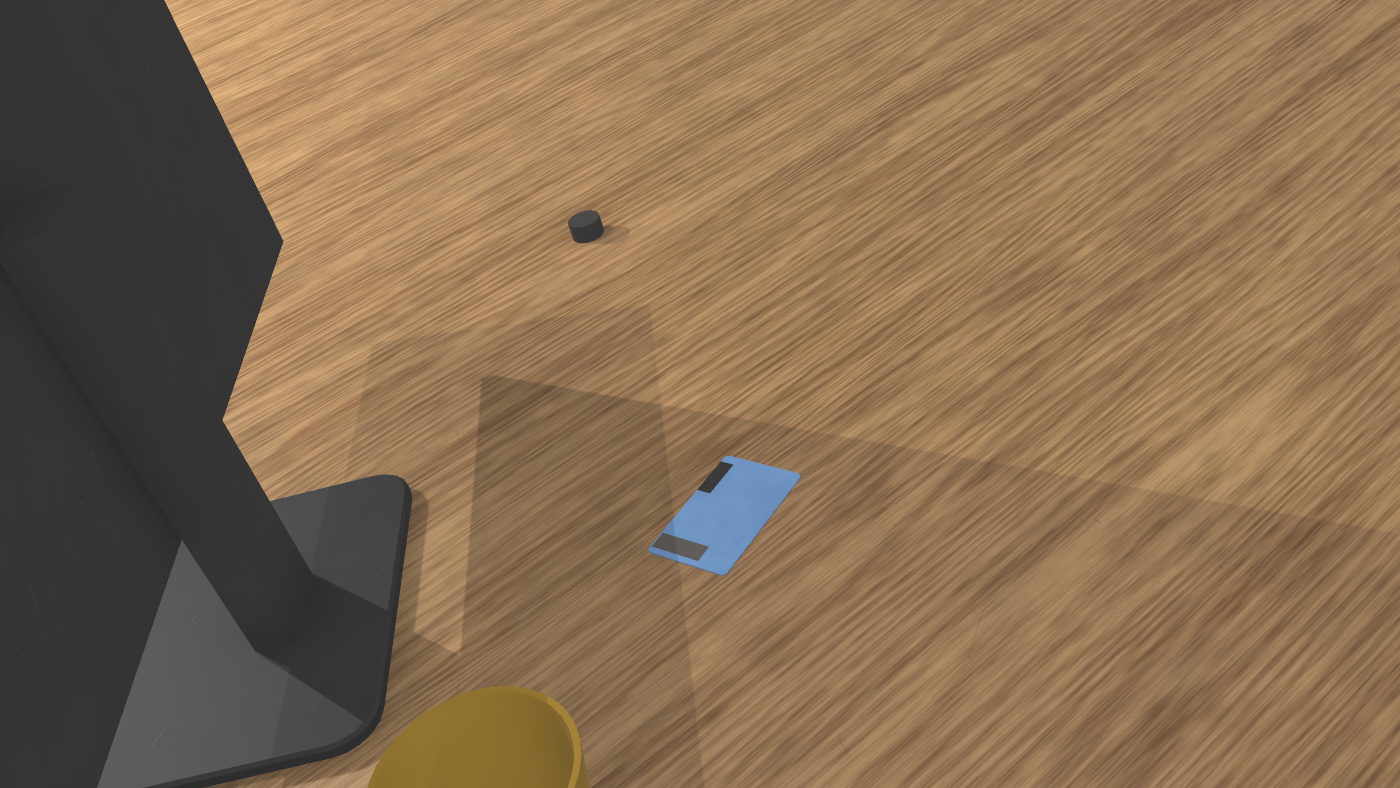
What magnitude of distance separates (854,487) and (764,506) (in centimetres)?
5.2

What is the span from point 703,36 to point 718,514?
0.72 m

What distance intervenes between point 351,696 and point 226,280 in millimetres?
291

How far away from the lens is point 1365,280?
0.77 m

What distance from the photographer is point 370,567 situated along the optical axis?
76.2cm

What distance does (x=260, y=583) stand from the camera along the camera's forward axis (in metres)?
0.70

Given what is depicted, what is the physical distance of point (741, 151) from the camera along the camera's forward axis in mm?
1094

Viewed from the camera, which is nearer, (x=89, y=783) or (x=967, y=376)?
(x=89, y=783)

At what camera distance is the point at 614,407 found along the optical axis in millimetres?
849

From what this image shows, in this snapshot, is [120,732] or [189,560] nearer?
[120,732]

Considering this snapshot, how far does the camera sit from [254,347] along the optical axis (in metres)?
1.02

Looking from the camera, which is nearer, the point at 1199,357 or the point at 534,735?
the point at 534,735

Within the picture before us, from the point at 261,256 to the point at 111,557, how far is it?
0.33 meters

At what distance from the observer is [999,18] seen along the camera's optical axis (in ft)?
3.88

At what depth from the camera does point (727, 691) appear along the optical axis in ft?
2.10

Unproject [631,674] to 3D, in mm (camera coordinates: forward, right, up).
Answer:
(664, -35, -144)

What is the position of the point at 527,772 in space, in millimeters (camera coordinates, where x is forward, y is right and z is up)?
(575, -77, -169)
